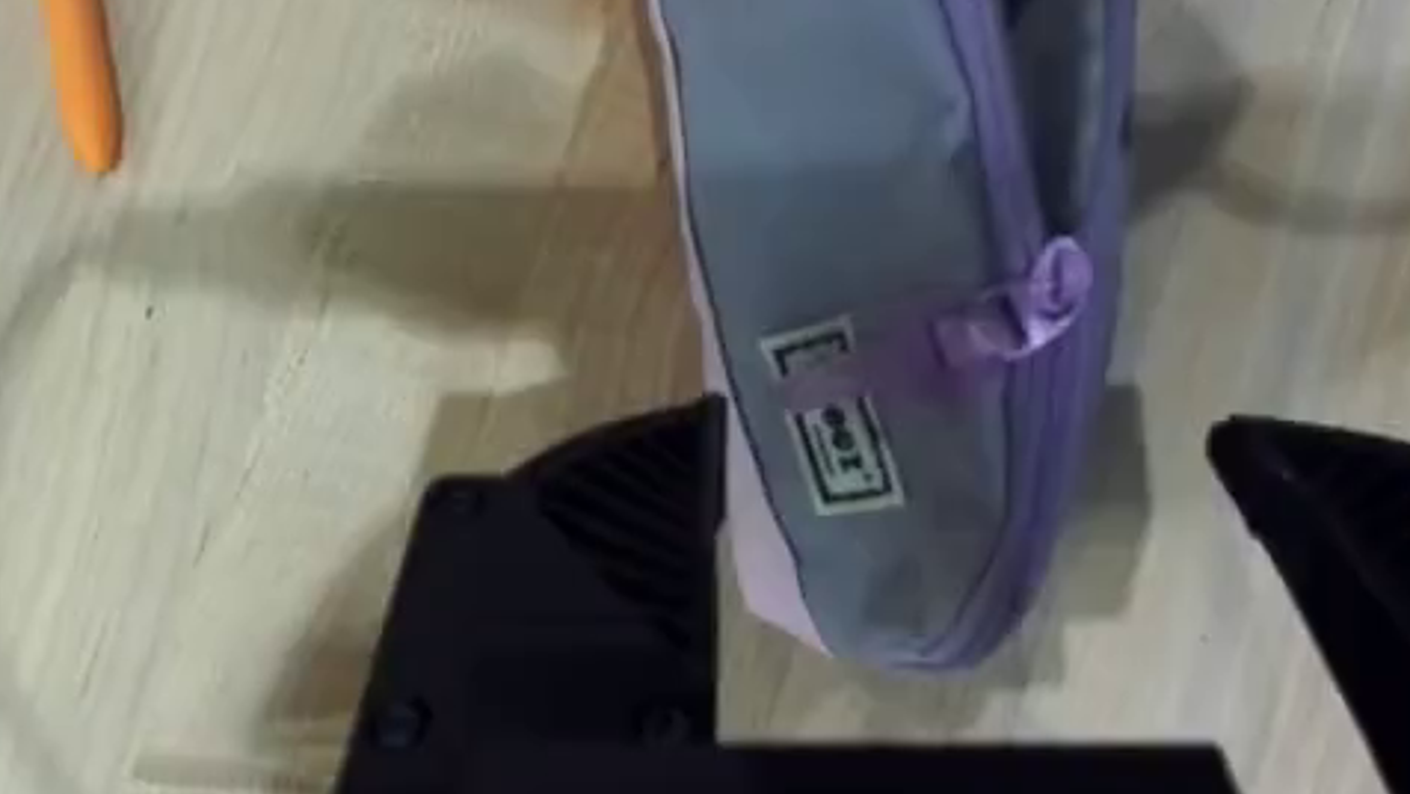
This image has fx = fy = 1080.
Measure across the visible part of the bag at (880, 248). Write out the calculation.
Physical size ≈ 8.8 cm
Endpoints: (688, 248), (1121, 248)
Apparent size = 1121 − 688 = 433 px
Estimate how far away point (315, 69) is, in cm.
24.9
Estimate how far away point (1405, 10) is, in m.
0.31
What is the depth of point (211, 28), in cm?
24.4
